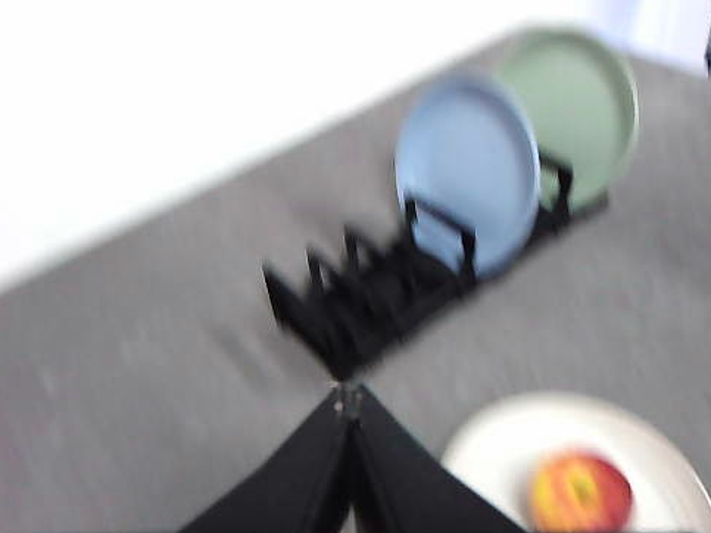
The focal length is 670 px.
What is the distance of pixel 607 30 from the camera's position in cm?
136.0

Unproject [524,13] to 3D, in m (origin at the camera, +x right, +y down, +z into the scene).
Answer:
(0.298, -0.445, 1.189)

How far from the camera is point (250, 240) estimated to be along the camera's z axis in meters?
0.83

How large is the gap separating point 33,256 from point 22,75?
0.23m

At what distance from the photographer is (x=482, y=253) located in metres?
0.69

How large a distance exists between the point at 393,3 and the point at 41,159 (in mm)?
538

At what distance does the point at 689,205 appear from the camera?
776 millimetres

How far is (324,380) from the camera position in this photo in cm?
65.1

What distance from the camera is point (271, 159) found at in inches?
37.63

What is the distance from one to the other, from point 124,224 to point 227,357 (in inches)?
11.78

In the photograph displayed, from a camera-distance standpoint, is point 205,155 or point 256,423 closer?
point 256,423

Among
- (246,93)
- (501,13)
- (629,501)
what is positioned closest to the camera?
(629,501)

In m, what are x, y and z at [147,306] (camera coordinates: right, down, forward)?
(-0.236, 0.046, 0.758)

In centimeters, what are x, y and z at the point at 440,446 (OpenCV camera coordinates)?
(7.4, 15.7, 58.2)

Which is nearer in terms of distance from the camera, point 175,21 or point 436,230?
point 436,230

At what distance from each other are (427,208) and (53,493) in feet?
1.49

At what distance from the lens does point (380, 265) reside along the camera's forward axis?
0.73m

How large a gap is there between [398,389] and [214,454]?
0.18m

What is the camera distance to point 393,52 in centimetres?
103.4

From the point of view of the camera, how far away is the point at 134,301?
767 mm

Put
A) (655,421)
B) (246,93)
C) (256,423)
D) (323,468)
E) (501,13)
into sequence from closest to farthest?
(323,468) → (655,421) → (256,423) → (246,93) → (501,13)

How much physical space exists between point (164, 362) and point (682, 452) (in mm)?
489

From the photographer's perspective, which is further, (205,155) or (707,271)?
(205,155)
